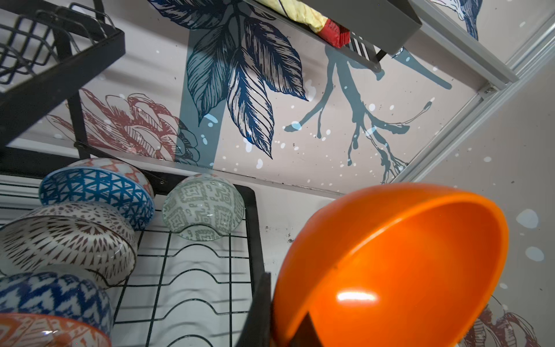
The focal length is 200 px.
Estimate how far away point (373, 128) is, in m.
0.509
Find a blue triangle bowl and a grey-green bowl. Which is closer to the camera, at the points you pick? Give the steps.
Blue triangle bowl: at (96, 190), depth ~ 22.7 cm
Grey-green bowl: at (204, 207), depth ~ 34.8 cm
Comparison: 22.7 < 34.8
Answer: blue triangle bowl
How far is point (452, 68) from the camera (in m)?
0.433
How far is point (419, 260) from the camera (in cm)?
11.1
